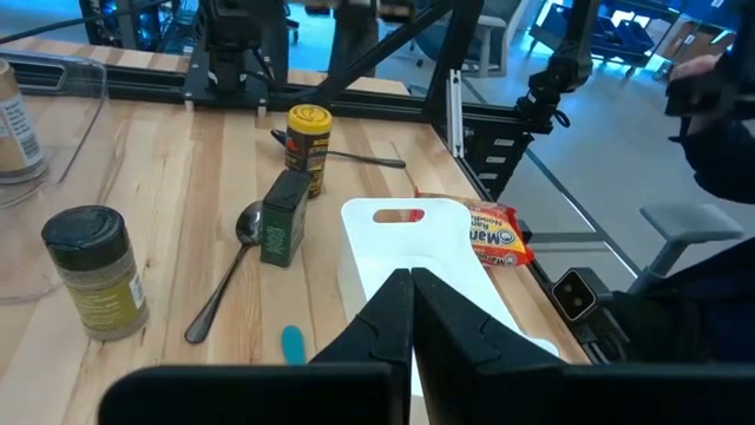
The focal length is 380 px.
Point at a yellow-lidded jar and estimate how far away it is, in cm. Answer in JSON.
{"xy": [310, 118], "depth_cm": 42.3}
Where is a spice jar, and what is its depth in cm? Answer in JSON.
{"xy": [85, 235], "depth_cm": 24.5}
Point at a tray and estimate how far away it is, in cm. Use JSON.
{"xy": [383, 247], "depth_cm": 41.3}
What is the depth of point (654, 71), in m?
4.84
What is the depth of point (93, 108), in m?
0.53
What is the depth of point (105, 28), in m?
1.96
